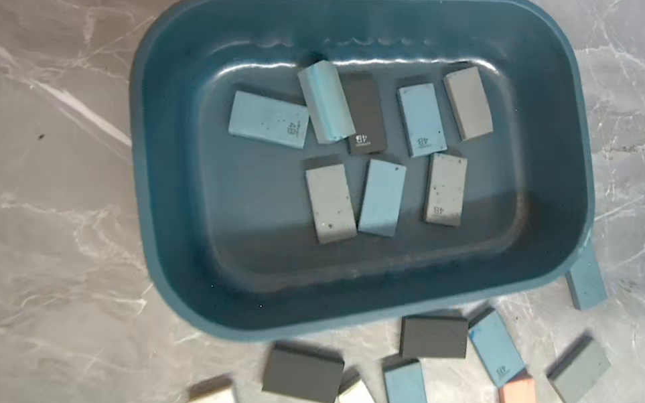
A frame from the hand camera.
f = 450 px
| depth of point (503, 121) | 30.7 cm |
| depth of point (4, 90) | 30.0 cm |
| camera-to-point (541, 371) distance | 30.3 cm |
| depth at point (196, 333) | 29.6 cm |
